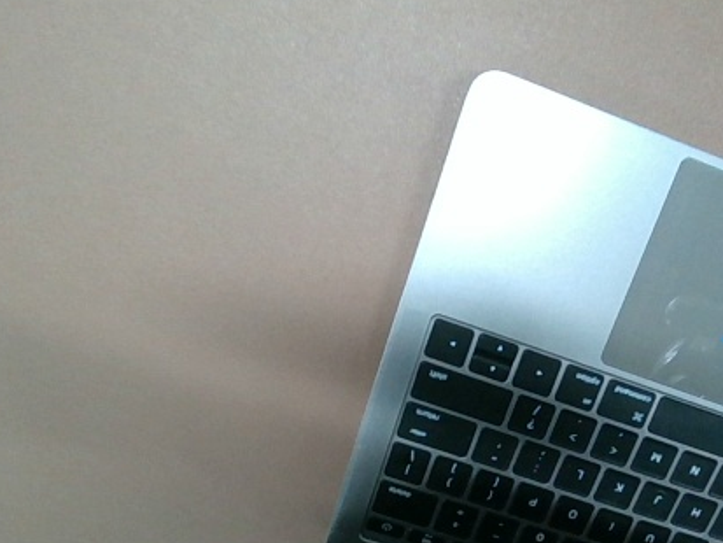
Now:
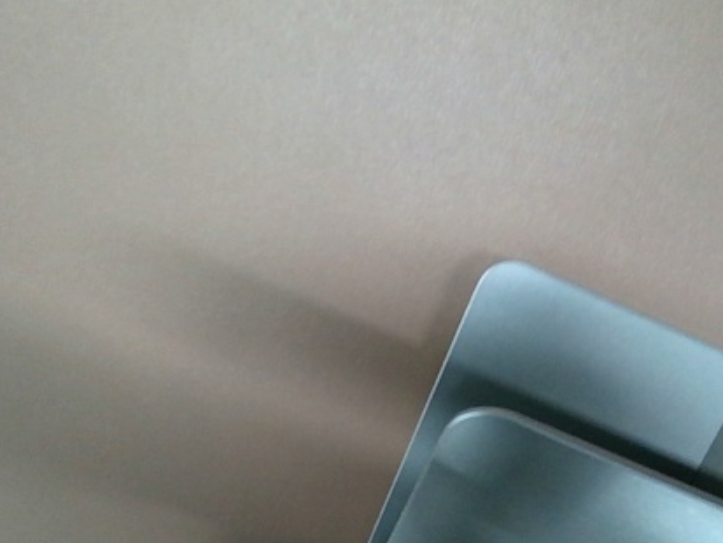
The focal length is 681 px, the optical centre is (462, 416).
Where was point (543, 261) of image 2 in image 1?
[515, 76]
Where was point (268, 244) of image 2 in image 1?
[300, 78]
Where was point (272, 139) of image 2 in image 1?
out of view
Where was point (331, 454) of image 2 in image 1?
[360, 252]
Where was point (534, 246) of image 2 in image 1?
[507, 63]
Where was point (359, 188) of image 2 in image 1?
[368, 26]
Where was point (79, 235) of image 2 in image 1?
[151, 82]
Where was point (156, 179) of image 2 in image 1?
[210, 31]
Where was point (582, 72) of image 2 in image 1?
out of view
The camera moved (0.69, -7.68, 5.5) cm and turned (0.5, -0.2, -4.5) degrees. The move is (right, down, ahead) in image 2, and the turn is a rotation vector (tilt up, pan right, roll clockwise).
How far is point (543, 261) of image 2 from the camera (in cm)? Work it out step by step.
In image 1: (515, 76)
Lens distortion: small
With the camera's turn undone = (515, 76) rotated by (-0.5, 0.2, 4.5) degrees = (543, 89)
Shift in y = 89 - 261 = -172 px
Pixels from centre = 89 - 416 = -327 px
Depth = (focal length * move down - pixels from centre * move ahead) / shift = (681 * (-7.68) - (-327) * 5.5) / (-172) = (-5230.08 - (-1798.5)) / (-172) = -3431.58 / (-172) = 20.0 cm
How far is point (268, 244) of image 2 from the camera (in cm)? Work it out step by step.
In image 1: (300, 78)
Lens distortion: small
With the camera's turn undone = (300, 78) rotated by (-0.5, 0.2, 4.5) degrees = (330, 74)
Shift in y = 74 - 244 = -170 px
Pixels from centre = 74 - 416 = -342 px
Depth = (focal length * move down - pixels from centre * move ahead) / shift = (681 * (-7.68) - (-342) * 5.5) / (-170) = (-5230.08 - (-1881)) / (-170) = -3349.08 / (-170) = 19.7 cm
